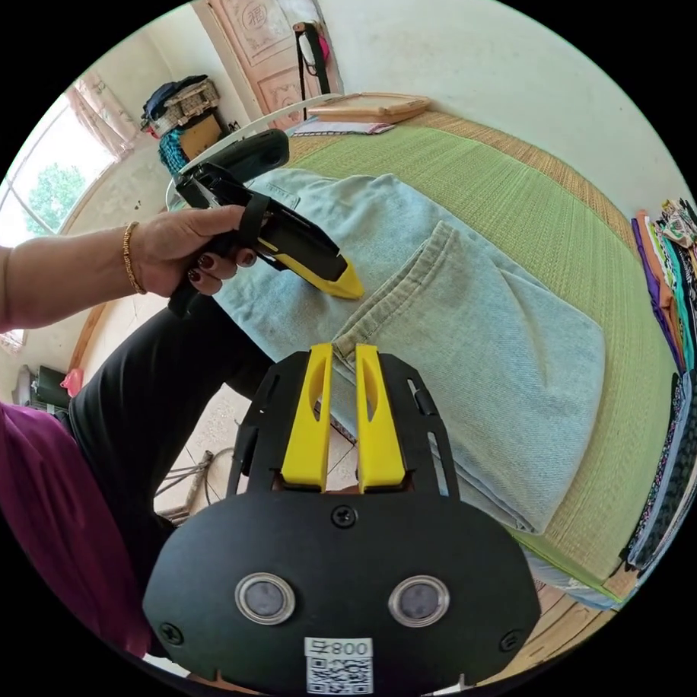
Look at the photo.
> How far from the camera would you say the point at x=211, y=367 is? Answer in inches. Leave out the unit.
12.7
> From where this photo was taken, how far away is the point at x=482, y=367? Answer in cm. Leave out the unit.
19.6
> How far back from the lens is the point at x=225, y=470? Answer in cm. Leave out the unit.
79.7
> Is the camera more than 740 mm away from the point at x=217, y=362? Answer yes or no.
no
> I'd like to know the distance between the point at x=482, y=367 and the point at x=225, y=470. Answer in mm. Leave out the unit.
1079
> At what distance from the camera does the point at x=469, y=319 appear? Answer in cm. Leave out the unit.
21.7
